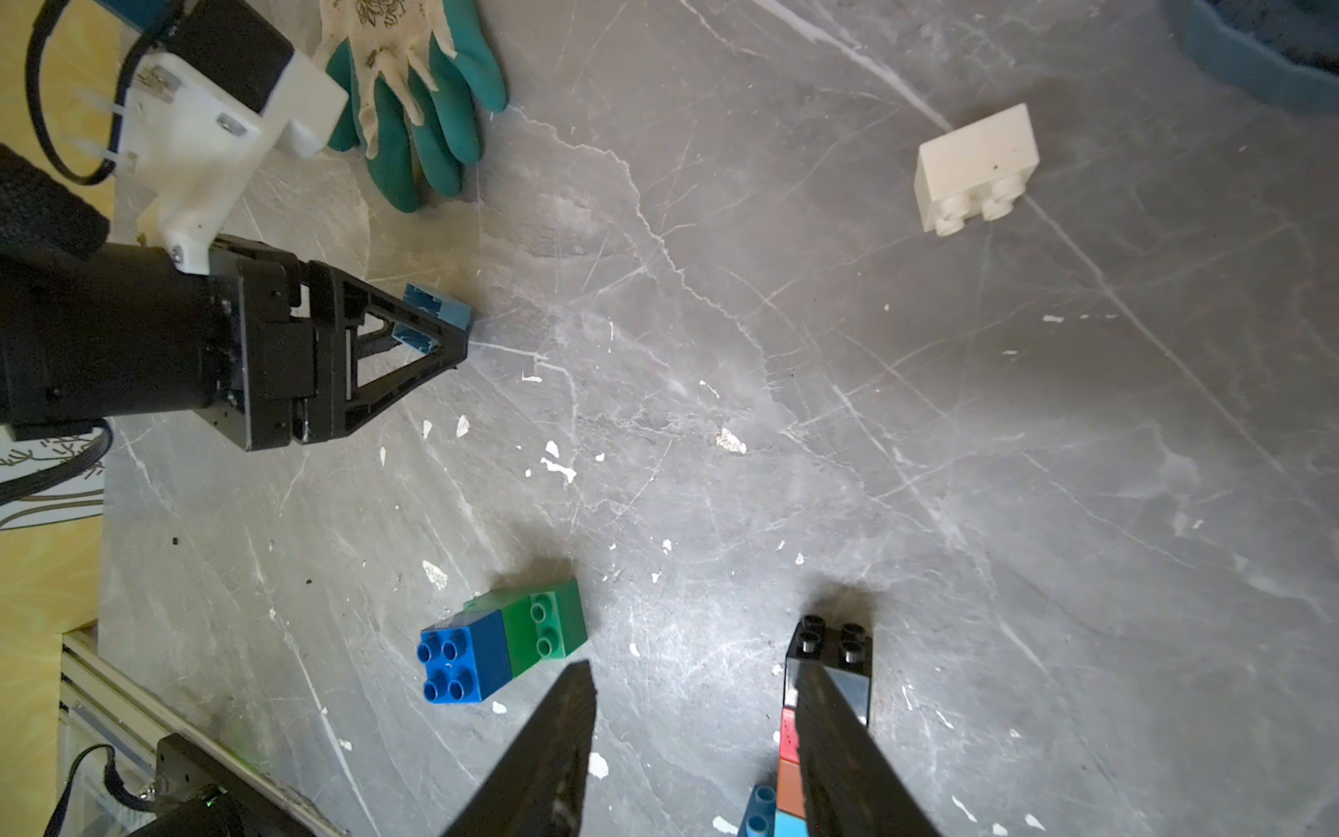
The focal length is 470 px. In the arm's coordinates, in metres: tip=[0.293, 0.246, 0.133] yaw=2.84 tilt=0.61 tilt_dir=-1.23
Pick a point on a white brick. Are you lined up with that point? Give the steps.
White brick: at (973, 169)
Spot straight below the gripper: (795, 545)
Offset right in the picture: about 0.064 m
Offset up in the picture: about 0.131 m
Picture right, in the arm's axes = (cos(yaw), sin(yaw)) = (cos(2.84), sin(2.84)) = (-0.955, 0.297)
Picture up, in the arm's axes = (-sin(yaw), cos(yaw)) = (-0.297, -0.955)
Move = offset right * picture right + offset up * picture up = 0.064 * (-0.955, 0.297) + 0.131 * (-0.297, -0.955) = (-0.100, -0.106) m
Goal = tip + move = (0.293, 0.246) + (-0.100, -0.106) = (0.193, 0.140) m
Length of the move = sqrt((-0.100)^2 + (-0.106)^2) = 0.146 m
Lined up (within 0.02 m)? 0.146 >= 0.02, so no
